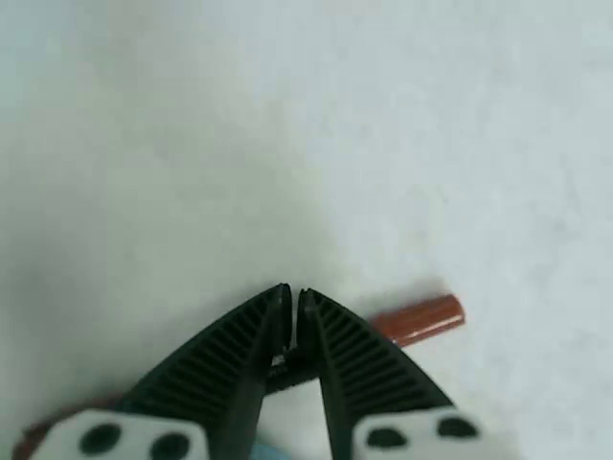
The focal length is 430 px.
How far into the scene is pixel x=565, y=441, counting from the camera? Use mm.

About 135 millimeters.

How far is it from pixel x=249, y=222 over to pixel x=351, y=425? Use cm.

My estimate is 6.8 centimeters.

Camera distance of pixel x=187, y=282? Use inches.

About 5.3 inches from the camera.

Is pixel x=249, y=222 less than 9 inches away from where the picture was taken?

yep

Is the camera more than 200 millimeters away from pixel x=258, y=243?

nope

